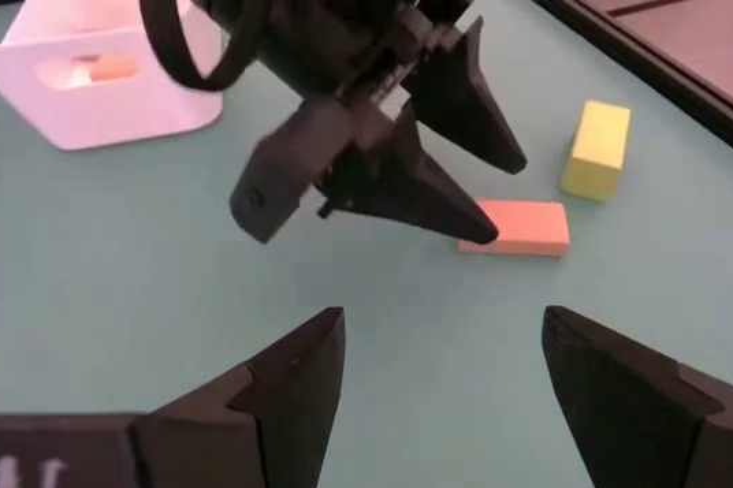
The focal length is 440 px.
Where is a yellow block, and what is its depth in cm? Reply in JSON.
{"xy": [594, 168], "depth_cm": 26.5}
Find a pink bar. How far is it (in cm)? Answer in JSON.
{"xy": [529, 220], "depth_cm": 25.2}
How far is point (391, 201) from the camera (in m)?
0.199
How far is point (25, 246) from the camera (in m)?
0.268
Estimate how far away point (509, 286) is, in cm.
24.4
